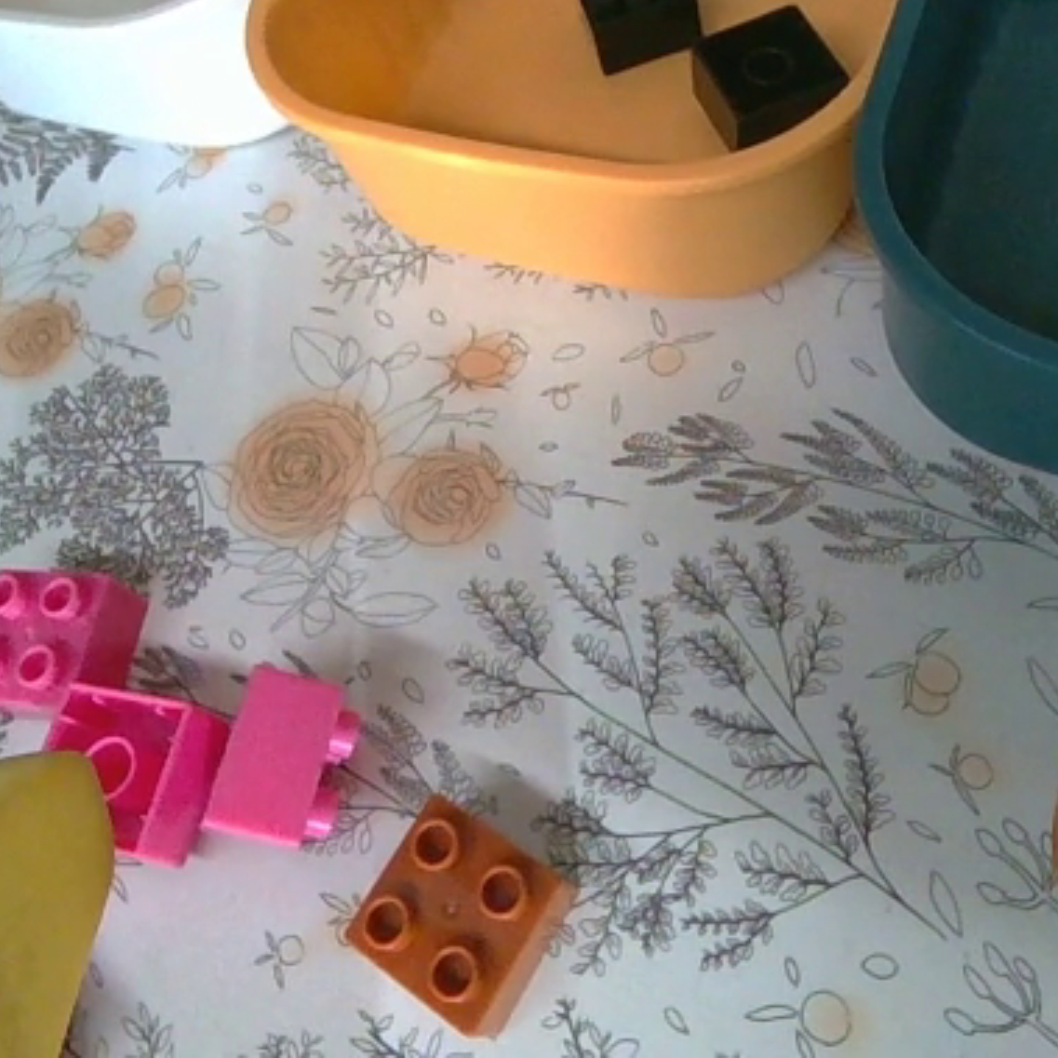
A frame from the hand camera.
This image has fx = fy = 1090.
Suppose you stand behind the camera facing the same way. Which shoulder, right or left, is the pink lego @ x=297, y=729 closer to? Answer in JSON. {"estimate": "left"}
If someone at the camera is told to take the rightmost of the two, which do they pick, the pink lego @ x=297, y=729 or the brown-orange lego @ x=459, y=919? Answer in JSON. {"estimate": "the brown-orange lego"}
